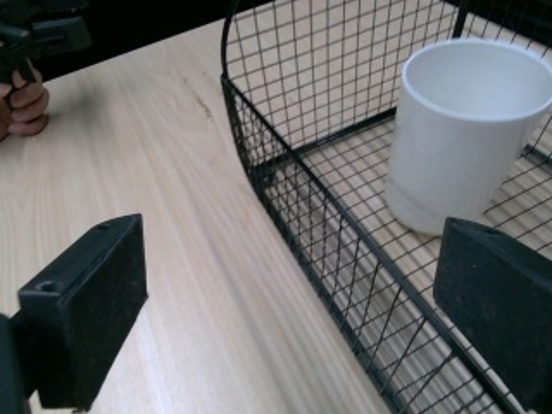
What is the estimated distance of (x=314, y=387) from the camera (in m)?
0.21

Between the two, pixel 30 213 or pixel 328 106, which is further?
pixel 328 106

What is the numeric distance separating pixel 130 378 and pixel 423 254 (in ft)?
0.68

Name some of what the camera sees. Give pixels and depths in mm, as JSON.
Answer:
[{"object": "cup", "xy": [464, 130], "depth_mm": 182}]

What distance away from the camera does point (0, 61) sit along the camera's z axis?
28.8 centimetres

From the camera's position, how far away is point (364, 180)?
30.4cm

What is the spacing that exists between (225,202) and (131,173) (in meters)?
0.10

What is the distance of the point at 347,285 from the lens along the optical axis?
0.815 feet

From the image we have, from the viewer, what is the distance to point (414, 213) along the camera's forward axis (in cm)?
24.7

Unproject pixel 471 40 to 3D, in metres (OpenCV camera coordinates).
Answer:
(0.111, -0.094, 0.218)

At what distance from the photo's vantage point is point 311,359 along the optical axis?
0.737 ft

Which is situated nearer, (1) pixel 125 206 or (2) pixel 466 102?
(2) pixel 466 102

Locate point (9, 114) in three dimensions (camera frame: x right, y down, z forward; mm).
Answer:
(-279, -97, 374)

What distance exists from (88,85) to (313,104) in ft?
0.91

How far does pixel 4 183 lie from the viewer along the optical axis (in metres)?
0.35

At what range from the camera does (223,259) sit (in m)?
0.27

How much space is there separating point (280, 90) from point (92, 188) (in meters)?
0.21

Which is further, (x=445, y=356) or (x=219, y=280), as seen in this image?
(x=219, y=280)
